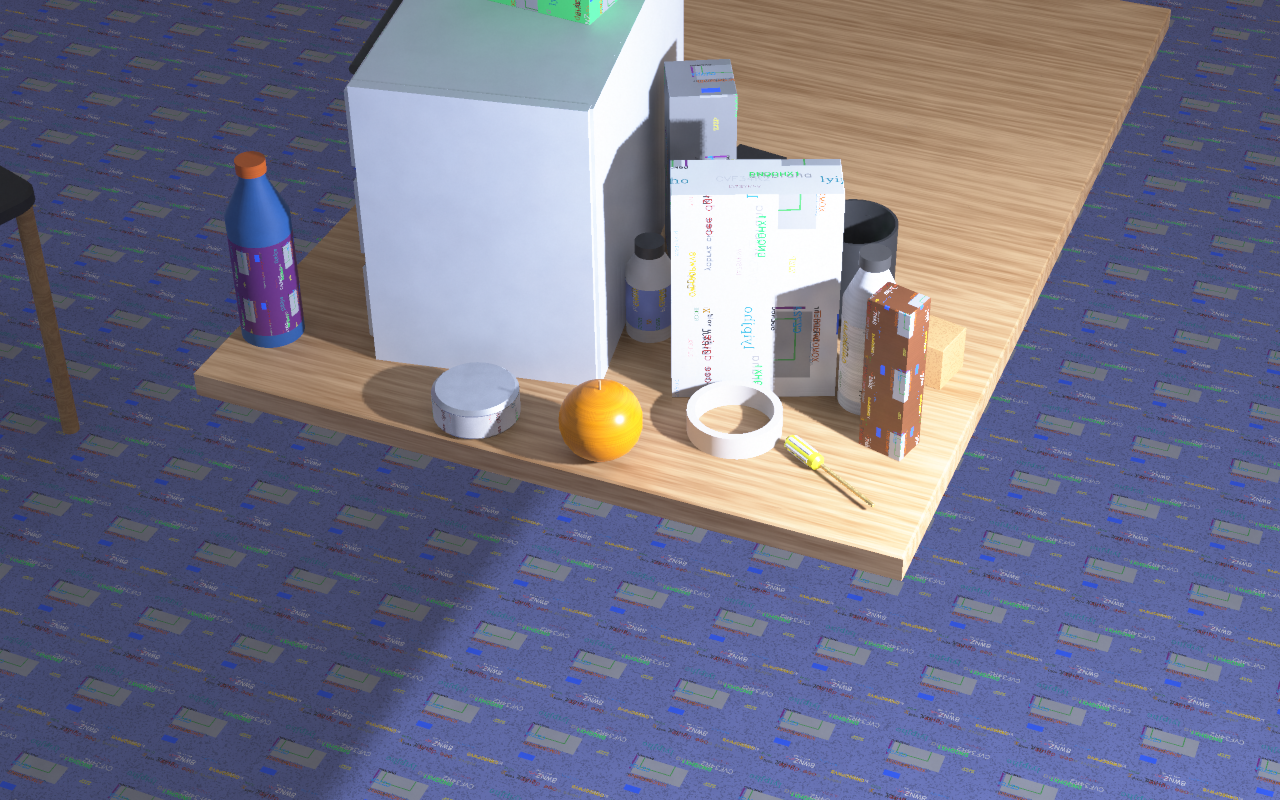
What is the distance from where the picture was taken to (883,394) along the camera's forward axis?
205.9 cm

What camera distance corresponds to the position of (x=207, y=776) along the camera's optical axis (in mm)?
3033

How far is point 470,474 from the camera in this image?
11.605ft

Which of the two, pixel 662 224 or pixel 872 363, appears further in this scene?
pixel 662 224

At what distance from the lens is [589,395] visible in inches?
81.14

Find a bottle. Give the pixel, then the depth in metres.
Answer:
(263, 257), 2.181 metres

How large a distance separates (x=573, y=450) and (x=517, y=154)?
0.280 m

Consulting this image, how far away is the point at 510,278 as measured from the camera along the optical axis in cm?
213.1

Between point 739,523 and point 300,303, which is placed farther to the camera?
point 300,303

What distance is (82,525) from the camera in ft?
11.321

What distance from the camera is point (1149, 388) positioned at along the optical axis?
12.113ft

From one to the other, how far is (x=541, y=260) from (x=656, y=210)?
11.18 inches

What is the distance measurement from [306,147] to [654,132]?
2155mm

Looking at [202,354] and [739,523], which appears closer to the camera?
[739,523]

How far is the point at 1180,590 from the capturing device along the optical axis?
330.3 centimetres

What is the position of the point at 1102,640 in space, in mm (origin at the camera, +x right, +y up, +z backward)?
(670, -349, -3221)

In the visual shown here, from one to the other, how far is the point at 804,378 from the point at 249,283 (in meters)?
0.556

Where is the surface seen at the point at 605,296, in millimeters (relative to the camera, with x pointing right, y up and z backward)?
(-34, 101, -2159)
